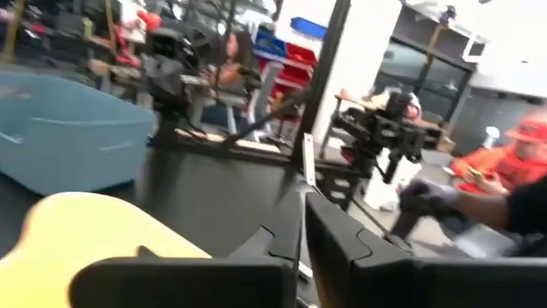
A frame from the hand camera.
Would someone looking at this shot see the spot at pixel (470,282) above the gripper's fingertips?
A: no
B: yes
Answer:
A
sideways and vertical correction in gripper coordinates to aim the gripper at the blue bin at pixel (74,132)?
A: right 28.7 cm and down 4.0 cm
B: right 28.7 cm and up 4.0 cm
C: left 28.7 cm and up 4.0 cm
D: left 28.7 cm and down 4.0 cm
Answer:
D
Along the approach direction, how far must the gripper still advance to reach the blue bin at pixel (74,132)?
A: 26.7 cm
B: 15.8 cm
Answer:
A
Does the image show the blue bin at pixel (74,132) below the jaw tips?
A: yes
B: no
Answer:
B
